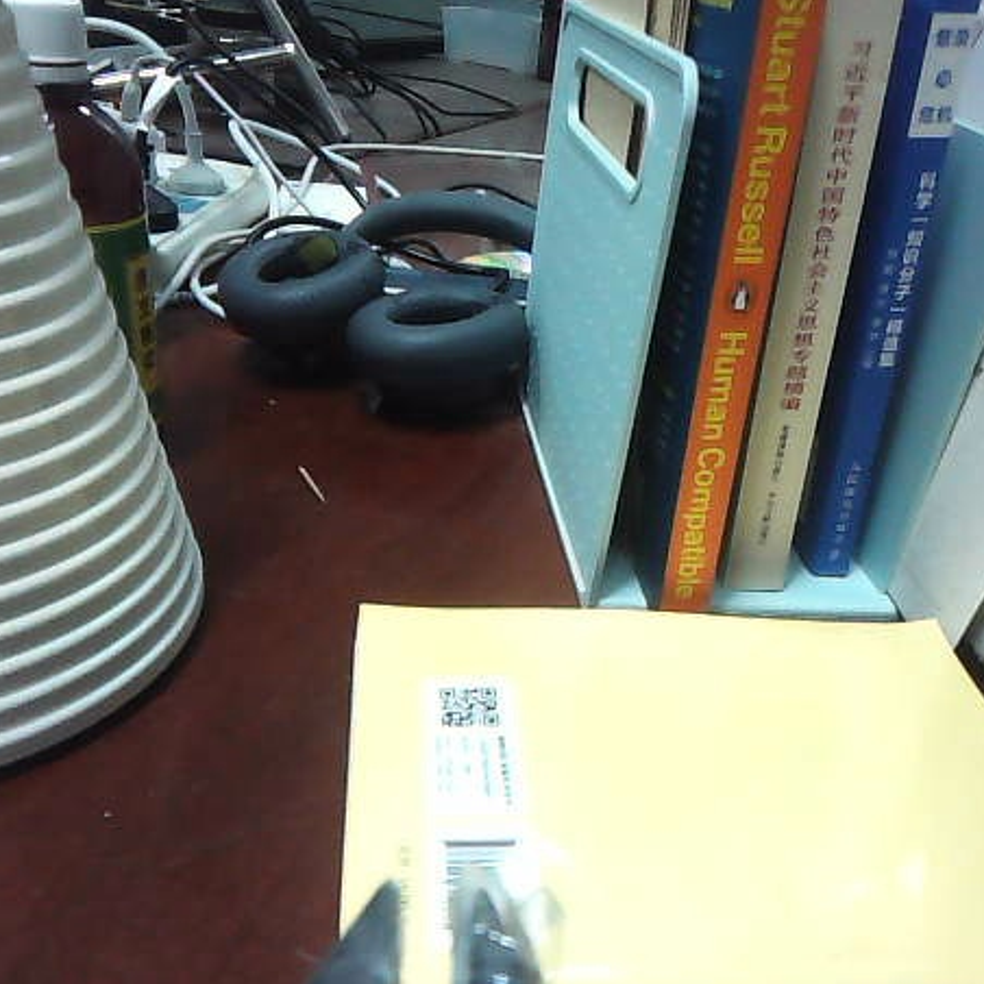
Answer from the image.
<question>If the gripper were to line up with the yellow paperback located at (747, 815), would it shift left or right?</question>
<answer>Looks like right.</answer>
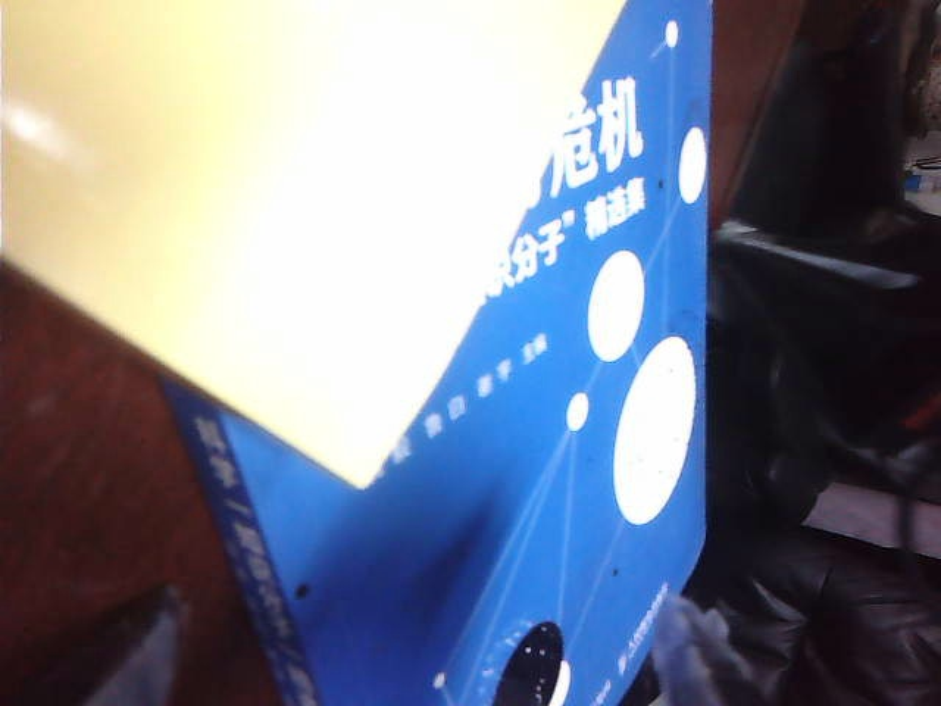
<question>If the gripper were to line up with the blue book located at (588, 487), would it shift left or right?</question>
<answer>Looks like right.</answer>
